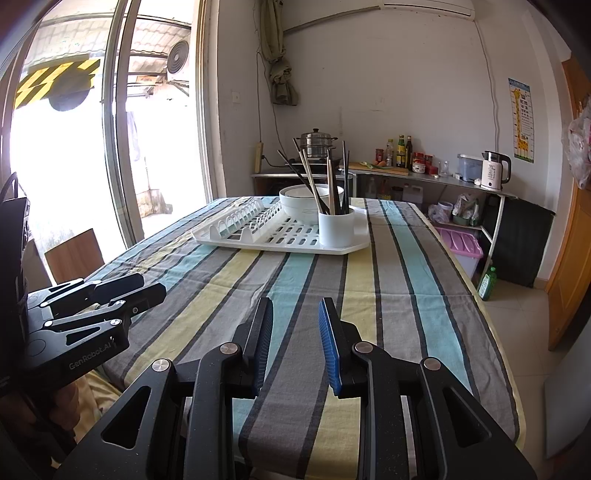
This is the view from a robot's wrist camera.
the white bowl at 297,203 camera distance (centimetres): 48.3
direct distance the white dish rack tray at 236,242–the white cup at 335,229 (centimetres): 19.6
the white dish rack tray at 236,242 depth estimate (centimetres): 44.7
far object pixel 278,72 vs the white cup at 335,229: pixel 278,72
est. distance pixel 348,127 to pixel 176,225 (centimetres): 155.0
